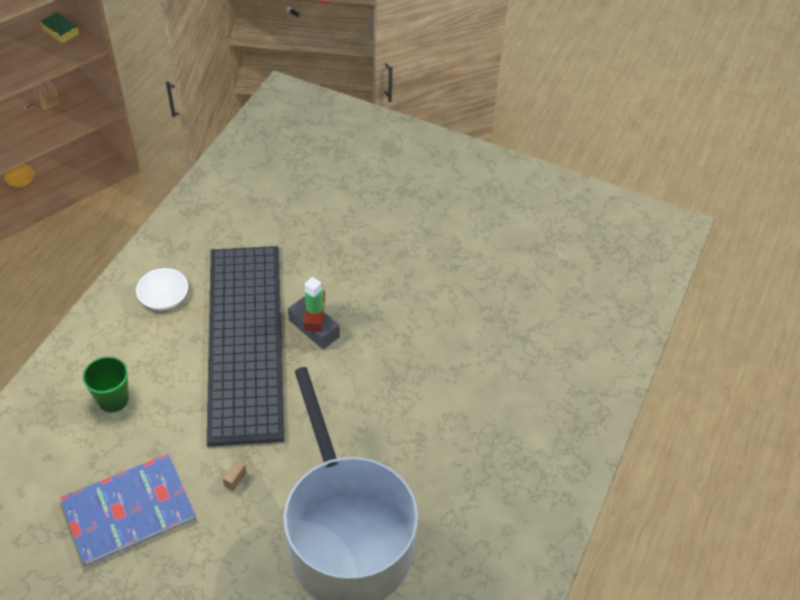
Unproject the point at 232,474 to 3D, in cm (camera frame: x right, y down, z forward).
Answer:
(-27.2, 28.4, 175.4)

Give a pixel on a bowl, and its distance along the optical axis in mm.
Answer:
(162, 289), 2020 mm

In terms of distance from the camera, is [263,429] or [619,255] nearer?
[263,429]

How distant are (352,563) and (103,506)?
410 millimetres

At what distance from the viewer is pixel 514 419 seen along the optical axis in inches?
73.46

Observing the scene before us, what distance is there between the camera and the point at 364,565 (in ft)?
5.53

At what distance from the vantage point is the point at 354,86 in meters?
3.28

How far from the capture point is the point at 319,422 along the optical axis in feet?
5.59

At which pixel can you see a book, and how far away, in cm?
(127, 509), 172.4 cm

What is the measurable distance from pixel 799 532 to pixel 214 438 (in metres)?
1.53

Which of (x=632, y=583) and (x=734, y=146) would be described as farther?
(x=734, y=146)

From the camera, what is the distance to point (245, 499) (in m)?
1.76

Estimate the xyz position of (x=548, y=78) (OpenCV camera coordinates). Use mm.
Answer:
(498, -743, 3617)

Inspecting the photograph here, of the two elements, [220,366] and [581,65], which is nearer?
[220,366]

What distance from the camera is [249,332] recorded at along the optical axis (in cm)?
194.7

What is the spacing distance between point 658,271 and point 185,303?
0.90 metres

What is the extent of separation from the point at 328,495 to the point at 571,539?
39.7cm

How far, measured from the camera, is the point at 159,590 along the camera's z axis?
1656mm

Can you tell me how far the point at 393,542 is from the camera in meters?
1.71
